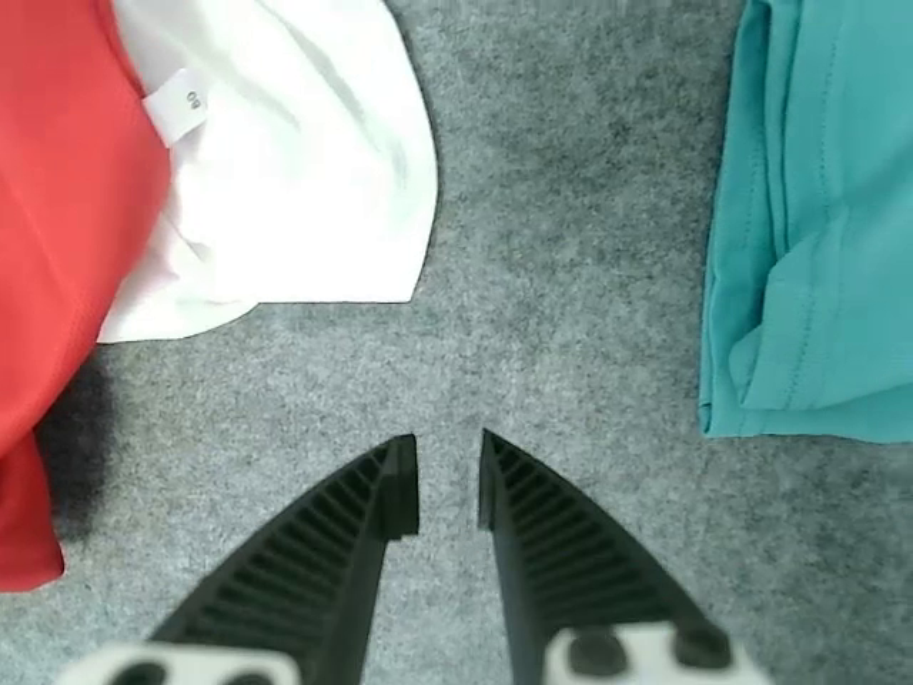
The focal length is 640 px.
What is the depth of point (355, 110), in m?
0.192
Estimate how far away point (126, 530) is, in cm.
23.9
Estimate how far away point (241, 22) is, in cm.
18.6
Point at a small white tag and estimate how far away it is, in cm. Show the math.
Pixel: (176, 107)
Edge pixels: (154, 124), (202, 87)
Apparent span = sqrt((202 - 154)^2 + (124 - 87)^2) = 61 px
Real span: about 1.7 cm
Depth = focal length * real span / apparent span = 640 * 1.7 / 61 = 17.8 cm
